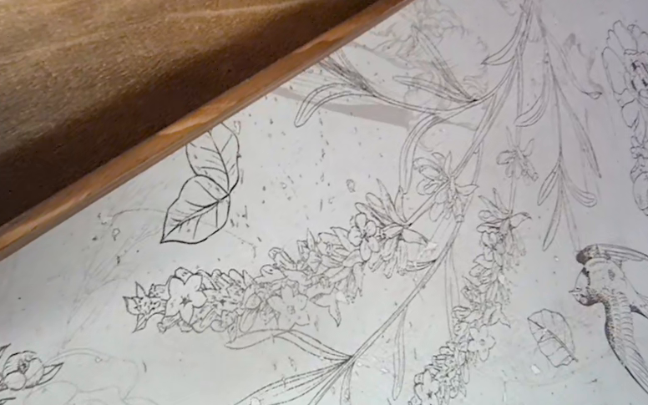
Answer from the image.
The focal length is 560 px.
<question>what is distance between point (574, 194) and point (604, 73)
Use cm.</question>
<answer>Roughly 12 cm in a straight line.</answer>
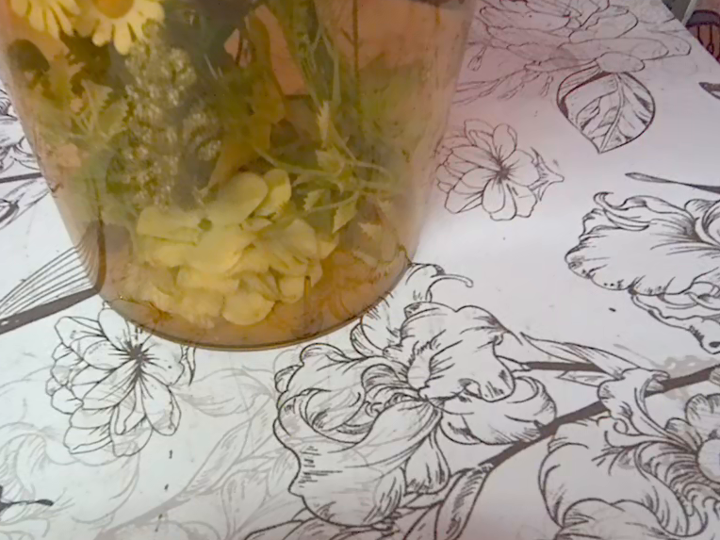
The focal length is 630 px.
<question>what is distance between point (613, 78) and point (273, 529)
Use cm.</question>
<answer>Roughly 28 cm in a straight line.</answer>
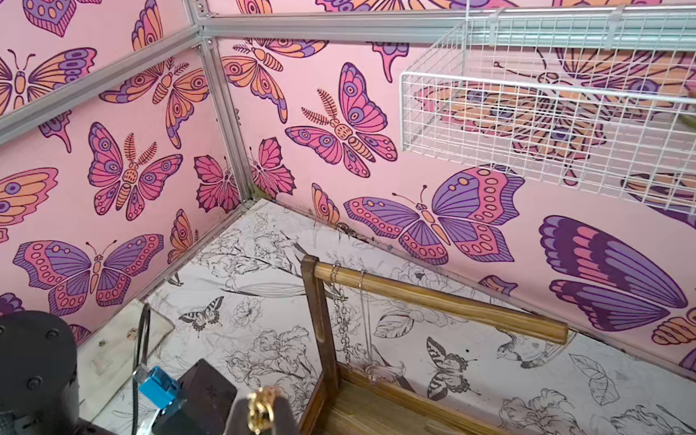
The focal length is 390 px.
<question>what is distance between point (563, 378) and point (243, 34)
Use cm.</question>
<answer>Roughly 69 cm in a straight line.</answer>
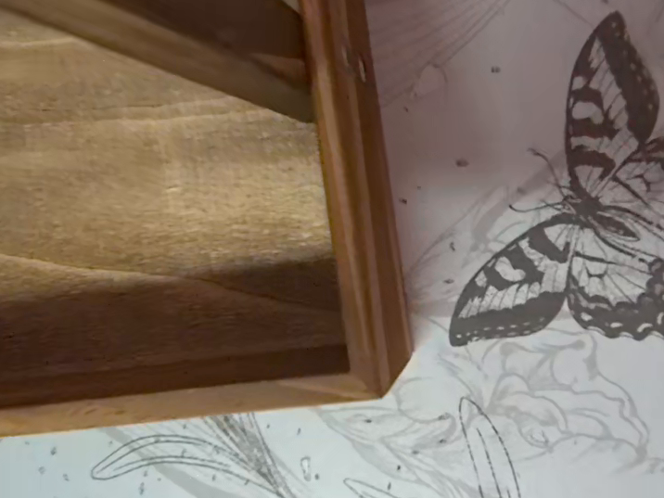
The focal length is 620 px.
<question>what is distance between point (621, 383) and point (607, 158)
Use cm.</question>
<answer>Roughly 6 cm in a straight line.</answer>
